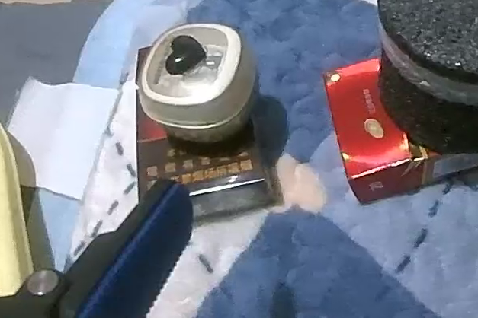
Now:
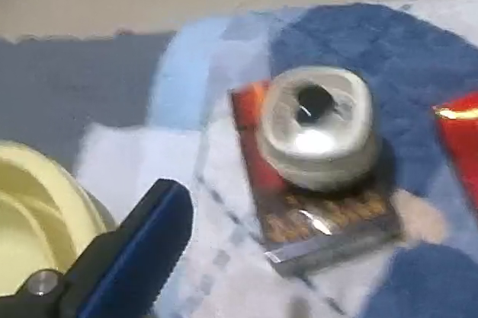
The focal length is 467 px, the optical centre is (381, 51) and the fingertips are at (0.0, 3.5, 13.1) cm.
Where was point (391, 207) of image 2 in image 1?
[274, 171]
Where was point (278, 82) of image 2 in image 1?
[164, 36]
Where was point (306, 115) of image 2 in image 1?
[176, 65]
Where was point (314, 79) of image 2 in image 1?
[191, 32]
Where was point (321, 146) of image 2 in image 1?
[188, 96]
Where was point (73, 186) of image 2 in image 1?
out of view
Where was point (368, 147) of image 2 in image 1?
[237, 103]
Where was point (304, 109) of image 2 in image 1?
[176, 60]
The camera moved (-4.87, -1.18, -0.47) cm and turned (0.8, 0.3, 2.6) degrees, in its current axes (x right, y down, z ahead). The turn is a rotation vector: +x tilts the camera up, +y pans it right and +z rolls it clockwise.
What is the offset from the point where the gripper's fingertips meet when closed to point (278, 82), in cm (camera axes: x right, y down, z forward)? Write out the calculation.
Match in image 1: (164, 36)
Lens distortion: too large to triangulate
Depth by eye ≈ 17.8 cm
Right of the camera = (x − centre x) × depth / focal length = (278 − 381) × 17.8 / 467 = -3.9 cm
Down from the camera = (y − centre y) × depth / focal length = (82 − 51) × 17.8 / 467 = 1.2 cm
Offset = (right, down, depth) − fingertips = (-3.9, 1.2, 17.8) − (0.0, 3.5, 13.1) = (-3.9, -2.3, 4.7) cm
Between the fingers? no
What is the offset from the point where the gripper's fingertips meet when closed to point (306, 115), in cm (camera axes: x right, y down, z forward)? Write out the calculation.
Match in image 1: (176, 65)
Lens distortion: too large to triangulate
Depth by eye ≈ 16.4 cm
Right of the camera = (x − centre x) × depth / focal length = (306 − 381) × 16.4 / 467 = -2.6 cm
Down from the camera = (y − centre y) × depth / focal length = (115 − 51) × 16.4 / 467 = 2.2 cm
Offset = (right, down, depth) − fingertips = (-2.6, 2.2, 16.4) − (0.0, 3.5, 13.1) = (-2.6, -1.3, 3.3) cm
Between the fingers? no
